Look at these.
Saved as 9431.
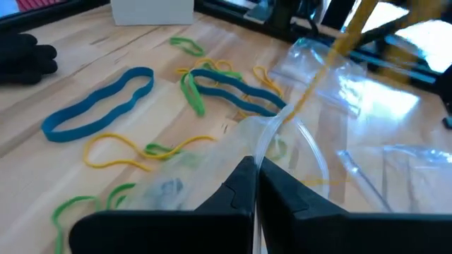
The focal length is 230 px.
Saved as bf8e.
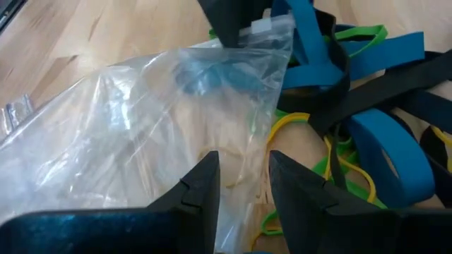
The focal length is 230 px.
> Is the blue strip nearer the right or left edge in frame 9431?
left
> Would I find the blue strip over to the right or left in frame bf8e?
right
